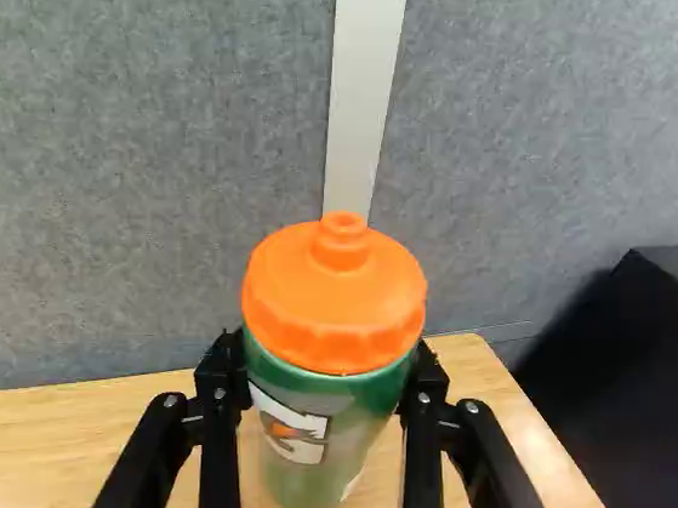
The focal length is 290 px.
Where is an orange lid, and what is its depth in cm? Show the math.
Location: (335, 291)
Endpoints: (247, 324), (420, 269)
Apparent span = √((420 − 247)² + (324 − 269)²) = 182 px
True span ≈ 6.3 cm
Distance from the camera = focal length × true span / apparent span = 290 × 6.3 / 182 = 10.0 cm
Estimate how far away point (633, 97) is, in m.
0.229
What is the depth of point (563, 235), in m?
0.319
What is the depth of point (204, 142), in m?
0.194
